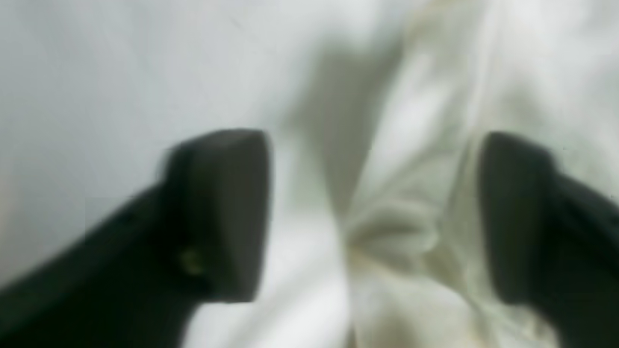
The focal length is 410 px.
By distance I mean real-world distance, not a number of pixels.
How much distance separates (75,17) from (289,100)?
0.103 meters

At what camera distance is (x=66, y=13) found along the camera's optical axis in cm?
19.9

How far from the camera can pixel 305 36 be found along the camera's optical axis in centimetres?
17.6

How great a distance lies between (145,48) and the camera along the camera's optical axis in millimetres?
190

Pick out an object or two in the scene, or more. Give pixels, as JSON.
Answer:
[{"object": "T-shirt", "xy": [402, 135]}]

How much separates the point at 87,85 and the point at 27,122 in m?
0.033

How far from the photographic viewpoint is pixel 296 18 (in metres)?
0.176

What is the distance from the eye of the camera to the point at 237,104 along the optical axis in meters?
0.181

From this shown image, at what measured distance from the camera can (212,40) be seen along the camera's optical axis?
0.184m

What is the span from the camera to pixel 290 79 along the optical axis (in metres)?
0.177

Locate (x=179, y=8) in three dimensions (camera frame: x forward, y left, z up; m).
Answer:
(0.187, 0.054, 0.071)

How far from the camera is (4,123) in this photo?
0.669ft

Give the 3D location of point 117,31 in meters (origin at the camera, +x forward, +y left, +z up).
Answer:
(0.193, 0.082, 0.062)
